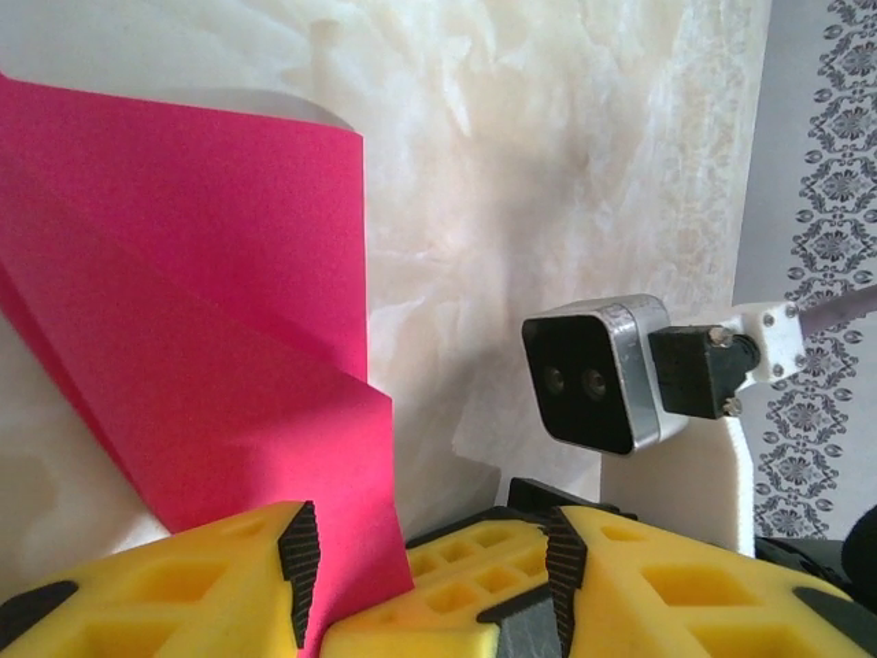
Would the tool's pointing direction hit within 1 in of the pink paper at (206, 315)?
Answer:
no
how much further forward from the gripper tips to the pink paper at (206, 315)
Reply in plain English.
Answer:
Ignoring sideways offset, the pink paper at (206, 315) is ahead of the fingertips along the gripper's axis by 0.6 in.
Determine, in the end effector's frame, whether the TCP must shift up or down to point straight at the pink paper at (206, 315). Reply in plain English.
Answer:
In the gripper's frame, pointing straight at the pink paper at (206, 315) requires the gripper to move up.
